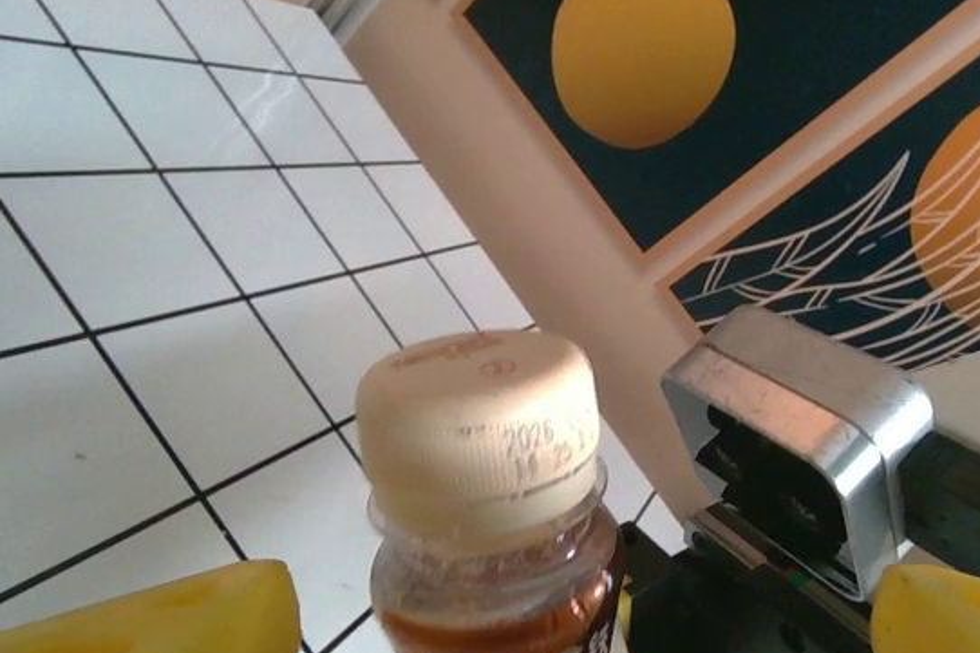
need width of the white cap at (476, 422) About 3.1 centimeters.
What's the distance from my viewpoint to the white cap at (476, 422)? About 8.6 centimeters.
